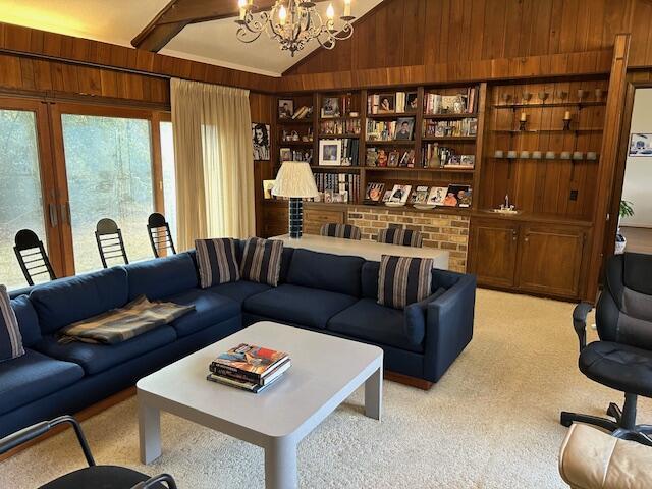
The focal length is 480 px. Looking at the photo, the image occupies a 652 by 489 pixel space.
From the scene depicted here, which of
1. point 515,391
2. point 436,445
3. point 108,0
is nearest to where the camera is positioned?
point 436,445

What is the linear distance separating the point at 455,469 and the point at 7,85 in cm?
422

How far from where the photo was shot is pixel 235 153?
234 inches

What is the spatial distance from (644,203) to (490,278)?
615 centimetres

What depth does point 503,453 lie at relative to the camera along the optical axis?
2467 mm

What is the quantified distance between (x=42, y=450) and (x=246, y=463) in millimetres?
1052

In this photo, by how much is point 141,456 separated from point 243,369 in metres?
0.69

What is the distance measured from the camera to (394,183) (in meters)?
6.23

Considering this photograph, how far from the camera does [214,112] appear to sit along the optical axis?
5637mm

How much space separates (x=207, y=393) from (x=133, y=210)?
11.1ft

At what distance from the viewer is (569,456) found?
156cm

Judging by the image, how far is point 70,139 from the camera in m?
4.44

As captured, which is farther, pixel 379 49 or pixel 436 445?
pixel 379 49

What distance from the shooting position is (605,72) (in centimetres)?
468

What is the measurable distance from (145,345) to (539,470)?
2289 millimetres

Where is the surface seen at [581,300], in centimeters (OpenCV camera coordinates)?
(255, 55, 482)

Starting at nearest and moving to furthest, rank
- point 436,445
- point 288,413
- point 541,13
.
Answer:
point 288,413 → point 436,445 → point 541,13

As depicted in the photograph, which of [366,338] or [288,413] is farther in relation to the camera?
[366,338]

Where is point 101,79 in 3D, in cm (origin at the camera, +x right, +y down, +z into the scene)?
(-209, -153, 450)

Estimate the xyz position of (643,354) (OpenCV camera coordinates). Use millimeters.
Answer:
(1725, 595, 2625)

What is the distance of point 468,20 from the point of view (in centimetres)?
548

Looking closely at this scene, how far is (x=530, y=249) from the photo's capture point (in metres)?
5.01

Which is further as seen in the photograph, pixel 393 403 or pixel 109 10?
pixel 109 10
